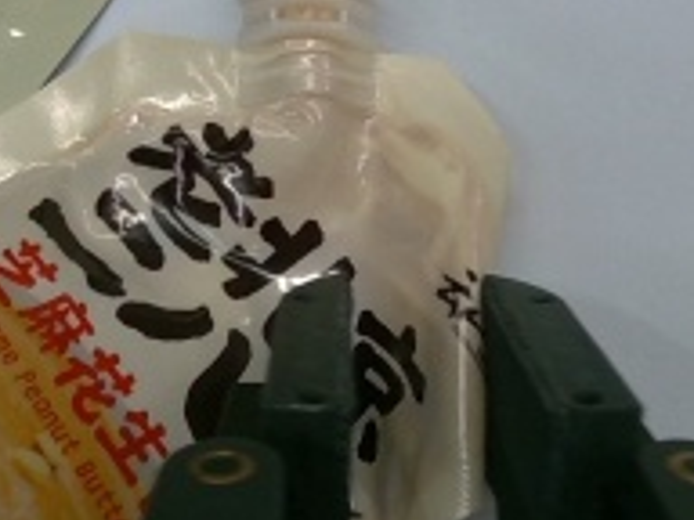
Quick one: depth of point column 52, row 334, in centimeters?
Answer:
~8.5 centimeters
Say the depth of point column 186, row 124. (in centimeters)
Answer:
~9.9 centimeters
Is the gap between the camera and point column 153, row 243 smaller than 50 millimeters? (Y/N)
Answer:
N
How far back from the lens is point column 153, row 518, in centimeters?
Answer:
~6.1 centimeters
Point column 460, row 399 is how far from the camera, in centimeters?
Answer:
~8.8 centimeters
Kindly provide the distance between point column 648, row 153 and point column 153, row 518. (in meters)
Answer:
~0.101 meters
